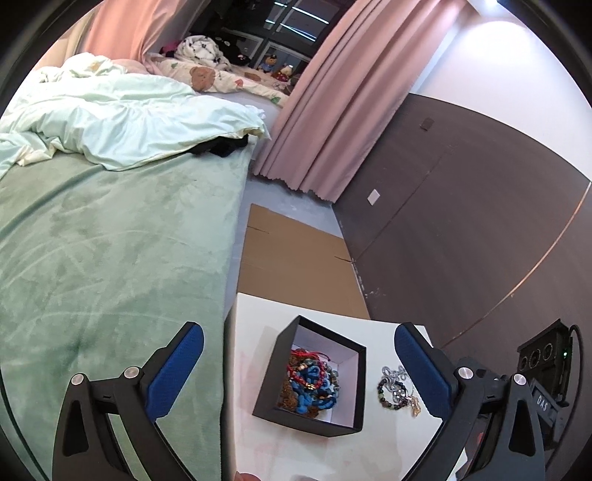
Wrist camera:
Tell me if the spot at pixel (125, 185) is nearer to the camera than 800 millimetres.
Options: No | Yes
Yes

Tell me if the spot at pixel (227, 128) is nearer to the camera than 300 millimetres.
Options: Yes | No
No

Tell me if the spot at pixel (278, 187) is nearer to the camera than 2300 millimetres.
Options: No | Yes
Yes

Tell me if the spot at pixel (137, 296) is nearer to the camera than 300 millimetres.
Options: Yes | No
Yes

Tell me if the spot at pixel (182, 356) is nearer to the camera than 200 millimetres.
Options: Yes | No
Yes

